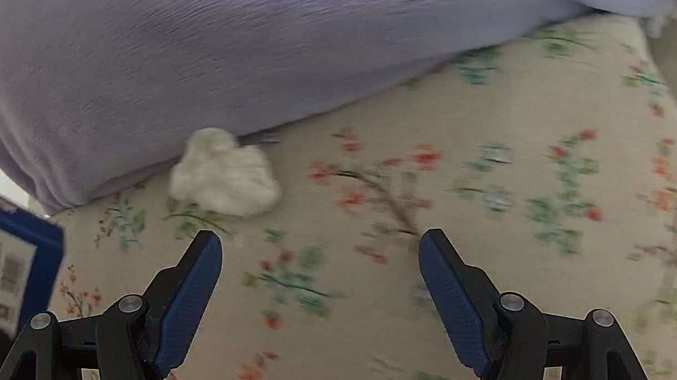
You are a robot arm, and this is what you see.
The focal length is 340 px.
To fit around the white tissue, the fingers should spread 2.9 cm.
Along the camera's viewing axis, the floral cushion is 11.1 cm out.
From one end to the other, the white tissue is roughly 4.3 cm.
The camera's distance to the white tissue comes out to 13.0 cm.
